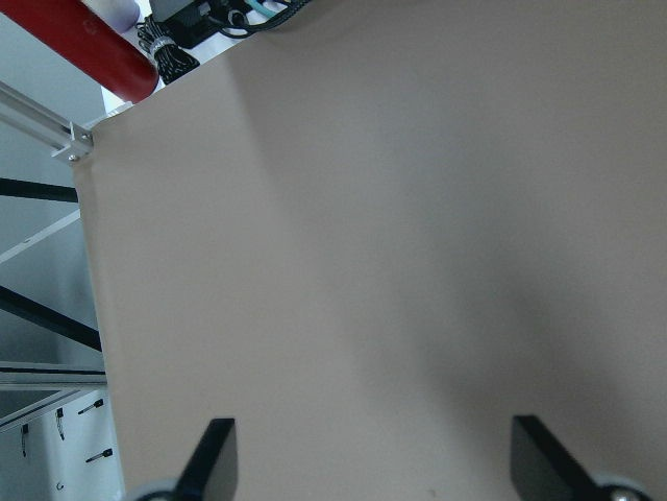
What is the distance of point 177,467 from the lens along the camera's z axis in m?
0.438

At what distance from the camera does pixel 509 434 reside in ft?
1.162

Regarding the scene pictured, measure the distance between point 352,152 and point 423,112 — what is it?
0.072 metres

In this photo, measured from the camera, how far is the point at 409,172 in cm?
42.3

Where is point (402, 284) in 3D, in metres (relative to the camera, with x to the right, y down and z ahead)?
(0.057, 0.026, 0.399)

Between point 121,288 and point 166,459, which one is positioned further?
point 121,288

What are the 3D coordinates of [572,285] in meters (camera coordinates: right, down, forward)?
(0.174, 0.023, 0.353)

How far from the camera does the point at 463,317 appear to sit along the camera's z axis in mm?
376

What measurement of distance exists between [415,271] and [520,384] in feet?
0.377

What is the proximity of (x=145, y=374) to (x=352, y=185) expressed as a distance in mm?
269

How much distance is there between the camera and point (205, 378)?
445 millimetres

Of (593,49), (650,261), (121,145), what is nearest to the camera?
(650,261)

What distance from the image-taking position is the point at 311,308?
0.423 metres

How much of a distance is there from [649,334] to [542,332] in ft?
0.222

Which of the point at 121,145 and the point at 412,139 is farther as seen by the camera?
the point at 121,145

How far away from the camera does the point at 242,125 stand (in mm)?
500

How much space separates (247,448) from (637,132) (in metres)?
0.403

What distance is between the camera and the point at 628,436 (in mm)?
320

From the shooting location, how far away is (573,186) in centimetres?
37.0

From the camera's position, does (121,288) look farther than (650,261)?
Yes

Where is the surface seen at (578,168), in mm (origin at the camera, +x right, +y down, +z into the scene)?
(188, -65, 372)

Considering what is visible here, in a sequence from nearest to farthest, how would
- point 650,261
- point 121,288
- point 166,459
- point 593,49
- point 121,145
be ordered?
point 650,261 < point 593,49 < point 166,459 < point 121,288 < point 121,145

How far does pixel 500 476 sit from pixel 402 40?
15.10 inches
